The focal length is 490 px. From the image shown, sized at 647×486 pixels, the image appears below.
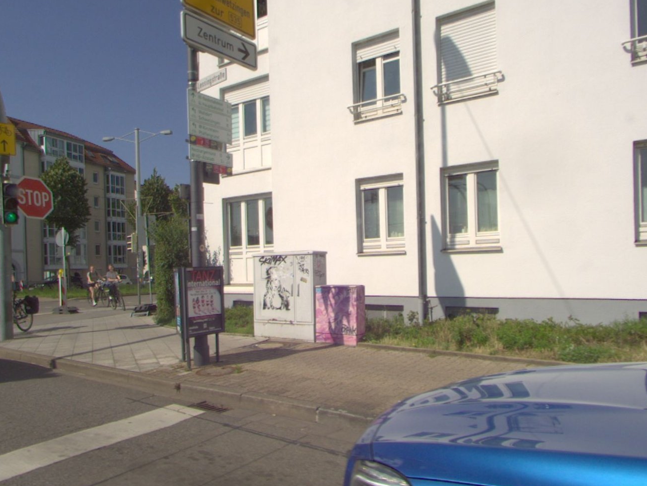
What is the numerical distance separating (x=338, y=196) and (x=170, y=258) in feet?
15.5

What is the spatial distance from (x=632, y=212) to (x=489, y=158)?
2457mm

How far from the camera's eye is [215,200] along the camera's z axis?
13196mm

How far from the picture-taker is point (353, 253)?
420 inches

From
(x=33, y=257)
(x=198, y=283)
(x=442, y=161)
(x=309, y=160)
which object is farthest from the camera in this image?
(x=33, y=257)

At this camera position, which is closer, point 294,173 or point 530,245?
point 530,245

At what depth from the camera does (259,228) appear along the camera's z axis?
1405 cm

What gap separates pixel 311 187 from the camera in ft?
37.1

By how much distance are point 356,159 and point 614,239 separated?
200 inches

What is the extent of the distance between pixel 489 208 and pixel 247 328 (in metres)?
5.22

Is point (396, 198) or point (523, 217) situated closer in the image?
point (523, 217)

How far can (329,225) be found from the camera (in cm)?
1103

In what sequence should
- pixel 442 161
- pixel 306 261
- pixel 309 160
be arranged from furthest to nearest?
pixel 309 160 > pixel 442 161 > pixel 306 261

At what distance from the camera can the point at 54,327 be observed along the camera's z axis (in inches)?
473

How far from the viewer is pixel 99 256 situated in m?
58.0

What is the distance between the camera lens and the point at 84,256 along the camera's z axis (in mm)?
55325

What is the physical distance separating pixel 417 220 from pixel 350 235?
5.14 feet

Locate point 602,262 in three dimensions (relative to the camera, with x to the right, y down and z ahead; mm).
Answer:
(4555, 317, 8035)

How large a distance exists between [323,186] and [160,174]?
4017 centimetres

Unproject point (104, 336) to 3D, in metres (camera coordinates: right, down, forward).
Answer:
(-4.46, 1.82, 9.81)

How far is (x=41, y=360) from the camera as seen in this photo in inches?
303

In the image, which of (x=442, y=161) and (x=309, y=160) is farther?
(x=309, y=160)

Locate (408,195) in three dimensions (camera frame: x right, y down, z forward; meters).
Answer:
(1.71, -0.92, 9.97)
